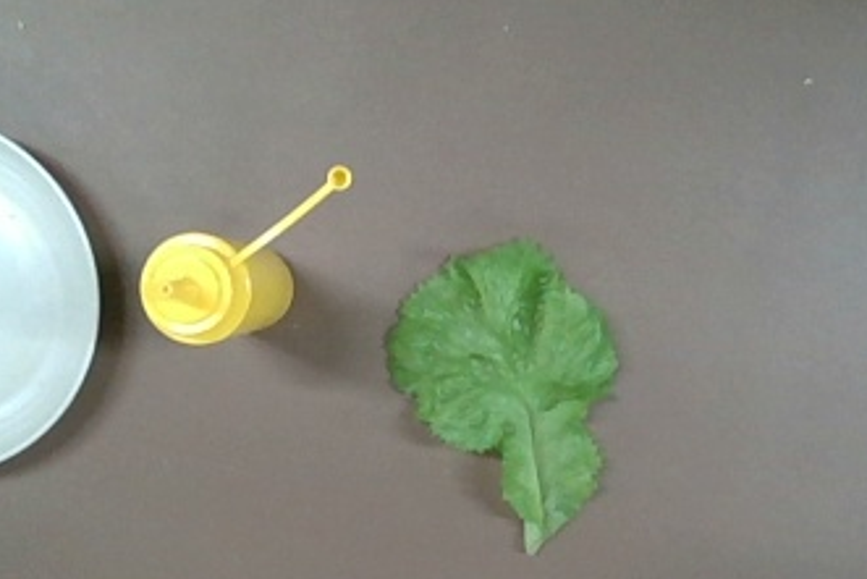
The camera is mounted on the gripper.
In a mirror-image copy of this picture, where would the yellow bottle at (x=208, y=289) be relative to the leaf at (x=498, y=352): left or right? Right
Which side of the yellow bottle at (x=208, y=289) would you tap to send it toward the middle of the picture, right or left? Left
